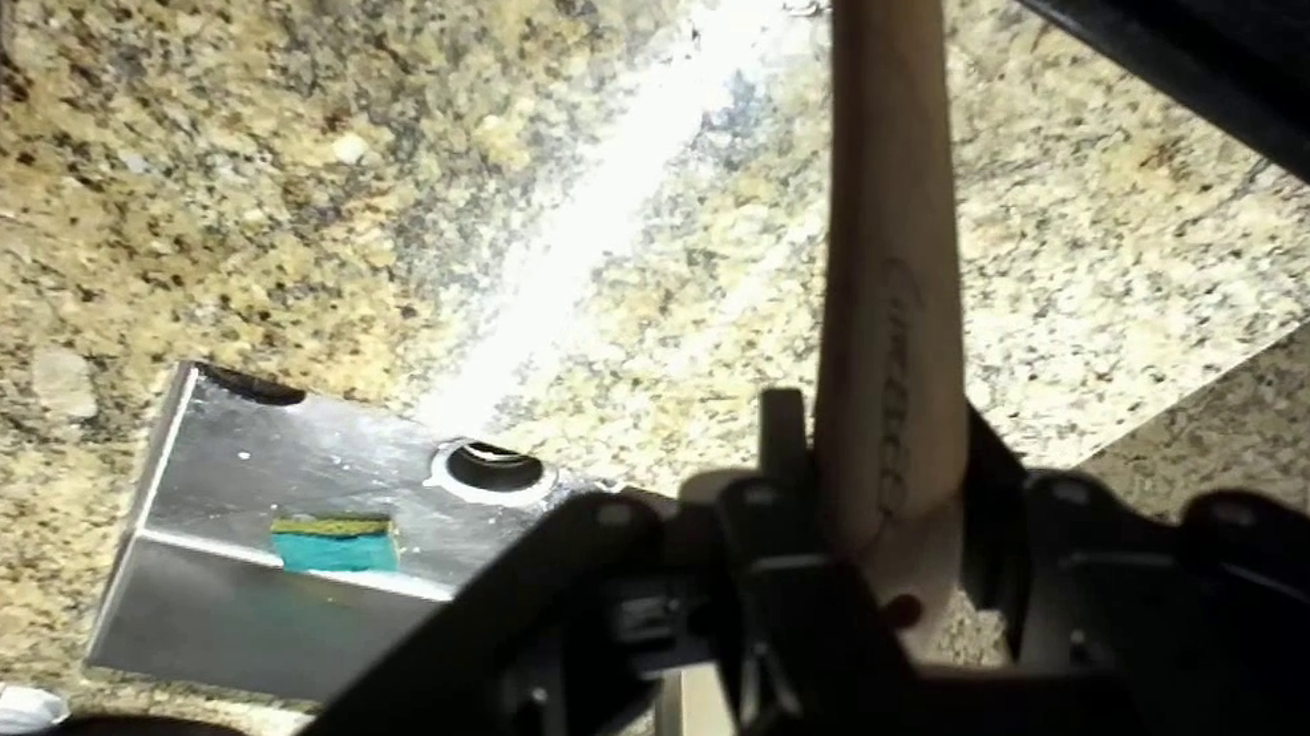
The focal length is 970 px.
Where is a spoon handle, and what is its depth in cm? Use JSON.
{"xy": [896, 215], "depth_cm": 14.4}
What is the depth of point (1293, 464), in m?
0.51
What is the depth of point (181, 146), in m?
0.41
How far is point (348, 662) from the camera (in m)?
1.02
